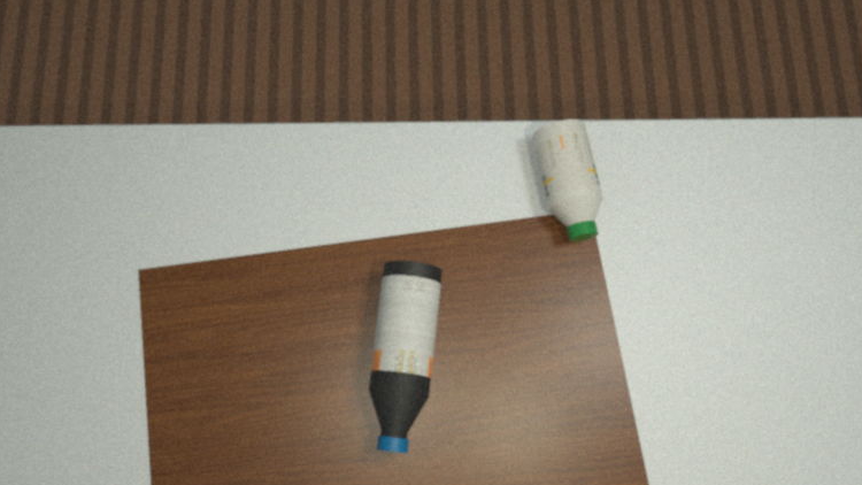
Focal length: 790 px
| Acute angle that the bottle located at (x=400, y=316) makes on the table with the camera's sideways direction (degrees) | 84° |
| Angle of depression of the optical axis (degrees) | 75° |
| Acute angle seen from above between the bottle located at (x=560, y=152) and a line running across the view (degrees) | 80° |
